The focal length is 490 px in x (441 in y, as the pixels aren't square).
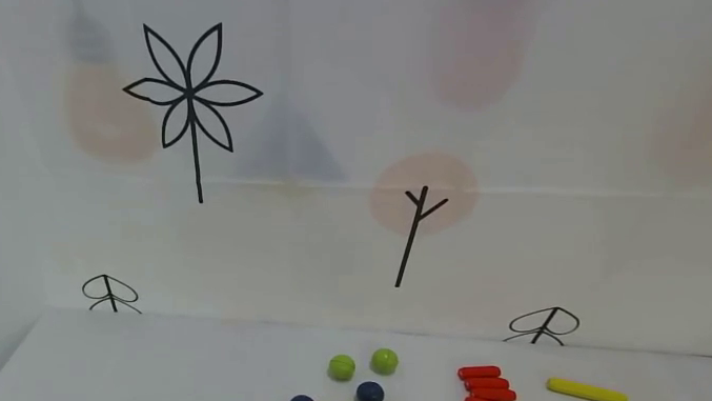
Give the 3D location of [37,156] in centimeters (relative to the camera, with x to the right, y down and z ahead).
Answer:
(-37.4, -6.3, 53.9)

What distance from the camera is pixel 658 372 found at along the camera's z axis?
0.721m

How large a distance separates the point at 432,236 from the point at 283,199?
0.187 meters

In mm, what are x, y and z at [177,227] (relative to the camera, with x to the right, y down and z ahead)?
(-227, 35, 607)

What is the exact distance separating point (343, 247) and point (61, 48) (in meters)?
0.395

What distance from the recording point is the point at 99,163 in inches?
21.69

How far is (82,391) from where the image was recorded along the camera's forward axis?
58.7 centimetres

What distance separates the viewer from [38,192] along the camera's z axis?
56.7 centimetres

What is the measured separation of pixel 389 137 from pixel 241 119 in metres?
0.157

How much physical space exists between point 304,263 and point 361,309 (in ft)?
0.402

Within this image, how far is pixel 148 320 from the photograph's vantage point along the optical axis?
0.699m

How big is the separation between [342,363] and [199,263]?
0.246 metres

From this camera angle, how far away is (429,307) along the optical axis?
703 millimetres

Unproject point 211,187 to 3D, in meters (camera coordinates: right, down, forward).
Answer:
(-0.170, -0.020, 0.574)

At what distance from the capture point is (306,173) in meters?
0.568

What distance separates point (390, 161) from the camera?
56.2cm

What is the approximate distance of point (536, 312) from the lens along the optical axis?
71.0cm
